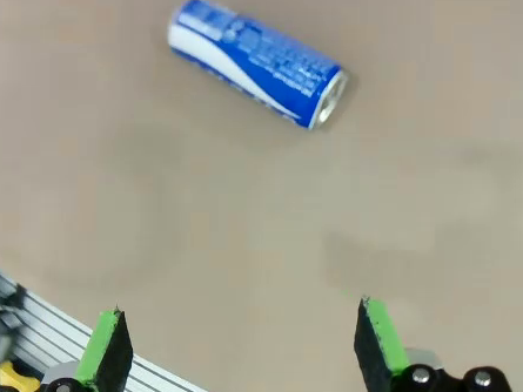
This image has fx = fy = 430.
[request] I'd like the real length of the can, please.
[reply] About 14.1cm.
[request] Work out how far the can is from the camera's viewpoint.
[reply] About 28.6cm.
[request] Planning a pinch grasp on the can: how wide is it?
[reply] About 5.1cm.
